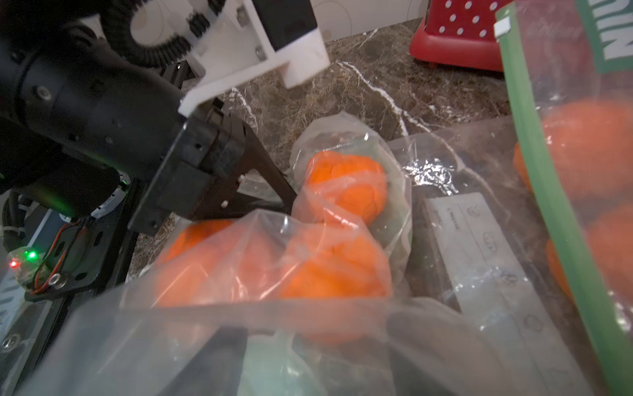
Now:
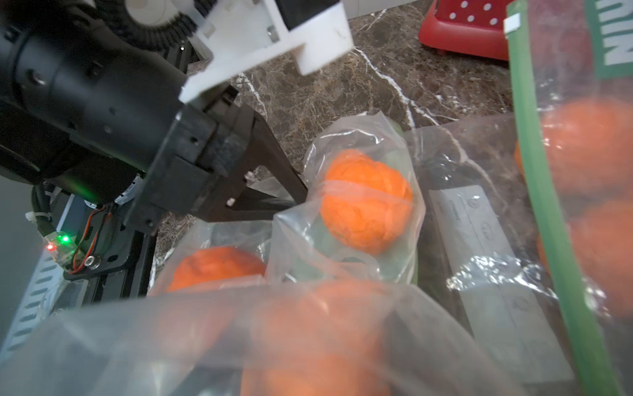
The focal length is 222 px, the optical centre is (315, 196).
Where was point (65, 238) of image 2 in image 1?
[32, 254]
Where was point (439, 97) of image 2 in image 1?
[432, 107]
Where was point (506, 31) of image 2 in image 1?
[497, 34]
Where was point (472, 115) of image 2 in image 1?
[466, 124]
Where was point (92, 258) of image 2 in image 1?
[58, 276]
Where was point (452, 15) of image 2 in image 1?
[441, 29]
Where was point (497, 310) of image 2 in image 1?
[509, 332]
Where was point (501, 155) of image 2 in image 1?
[500, 163]
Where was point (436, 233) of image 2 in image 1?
[432, 243]
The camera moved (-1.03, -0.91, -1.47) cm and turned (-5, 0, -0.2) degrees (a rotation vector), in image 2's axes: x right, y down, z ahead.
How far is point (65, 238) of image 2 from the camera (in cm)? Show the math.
Same point in image 1: (32, 254)
Lens distortion: small
With the camera's turn undone = (32, 254) rotated by (5, 0, 0.2) degrees = (37, 233)
Disparity in x = 37 − 65 = -28 px
Pixels from centre = 37 − 315 = -278 px
Depth = (focal length × move right − pixels from centre × move ahead) ÷ disparity = (222 × (-1.03) − (-278) × (-1.47)) ÷ (-28) = (-228.66 − 408.66) ÷ (-28) = -637.32 ÷ (-28) = 22.8 cm
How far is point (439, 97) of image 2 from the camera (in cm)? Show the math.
Same point in image 1: (432, 107)
Lens distortion: small, but non-square pixels can throw off triangulation
Depth by eye ≈ 27.2 cm
